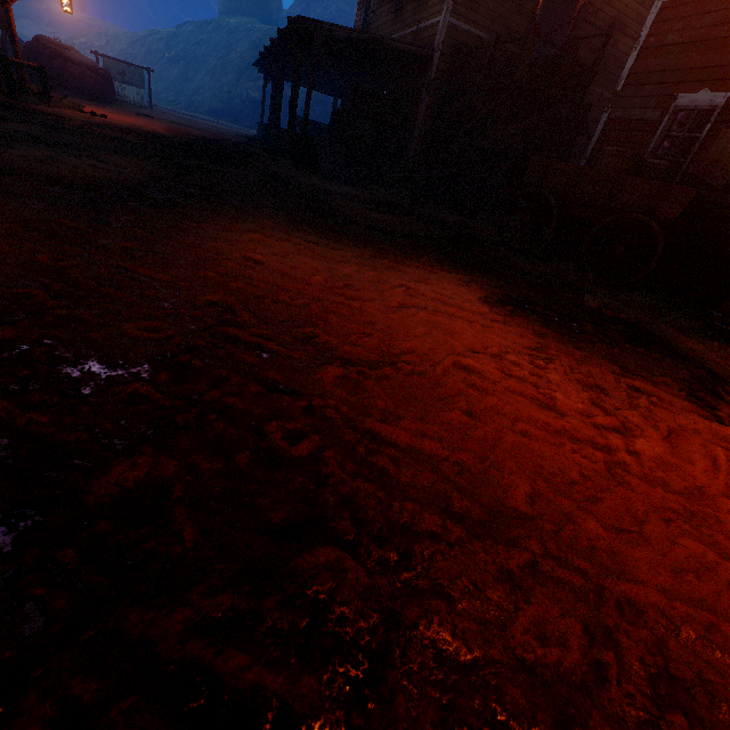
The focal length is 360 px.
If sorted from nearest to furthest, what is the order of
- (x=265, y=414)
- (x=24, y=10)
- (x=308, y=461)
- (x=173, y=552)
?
(x=173, y=552)
(x=308, y=461)
(x=265, y=414)
(x=24, y=10)

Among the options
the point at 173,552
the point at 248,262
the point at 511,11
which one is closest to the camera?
the point at 173,552

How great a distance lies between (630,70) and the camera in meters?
8.06

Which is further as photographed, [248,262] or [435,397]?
[248,262]

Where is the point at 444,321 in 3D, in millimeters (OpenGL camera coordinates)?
(624, 345, -2871)

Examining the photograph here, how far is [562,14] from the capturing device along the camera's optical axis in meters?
16.5

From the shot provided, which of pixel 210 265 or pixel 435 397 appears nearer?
pixel 435 397

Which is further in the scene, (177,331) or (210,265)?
(210,265)

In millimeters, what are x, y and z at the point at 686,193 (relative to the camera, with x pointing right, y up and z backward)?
(4797, 2565, -5453)

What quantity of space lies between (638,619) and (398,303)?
2354 millimetres

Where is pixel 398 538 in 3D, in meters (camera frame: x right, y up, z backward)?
(0.11, -0.54, -1.14)

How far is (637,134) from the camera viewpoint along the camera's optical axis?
7922 mm

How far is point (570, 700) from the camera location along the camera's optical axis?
0.88 meters

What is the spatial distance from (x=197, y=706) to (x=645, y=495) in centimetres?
179

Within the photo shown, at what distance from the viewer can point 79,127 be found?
25.7 ft

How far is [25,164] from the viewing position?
4.00 meters

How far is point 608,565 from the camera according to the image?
1.23 meters

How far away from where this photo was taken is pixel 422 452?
151 centimetres

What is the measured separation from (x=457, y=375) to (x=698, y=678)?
1423 mm

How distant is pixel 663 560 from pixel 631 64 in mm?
11018

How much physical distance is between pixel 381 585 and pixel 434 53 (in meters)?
15.1

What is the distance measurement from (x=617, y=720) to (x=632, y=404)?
2.01 meters

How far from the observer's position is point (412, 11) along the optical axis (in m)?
13.0
